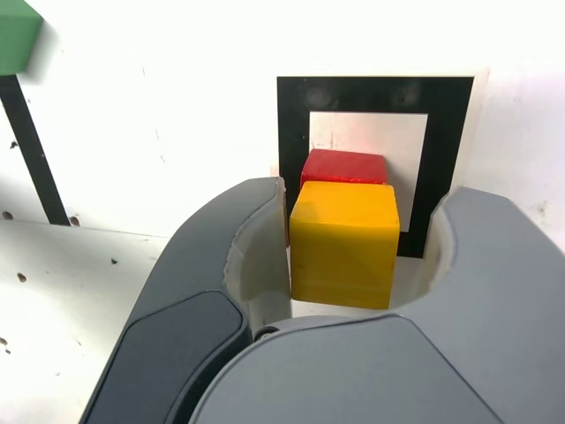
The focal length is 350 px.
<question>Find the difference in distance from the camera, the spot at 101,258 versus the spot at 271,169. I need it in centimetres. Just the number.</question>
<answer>6.7</answer>
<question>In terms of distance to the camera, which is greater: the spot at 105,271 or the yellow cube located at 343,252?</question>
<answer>spot at 105,271</answer>
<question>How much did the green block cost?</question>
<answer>Can't tell from a photo.</answer>
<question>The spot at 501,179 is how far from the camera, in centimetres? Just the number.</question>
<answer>18.3</answer>
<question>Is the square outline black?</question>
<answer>Yes, the square outline is black.</answer>
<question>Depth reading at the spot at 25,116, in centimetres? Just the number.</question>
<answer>23.1</answer>
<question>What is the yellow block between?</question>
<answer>The yellow block is between the two grey gripper fingers.</answer>
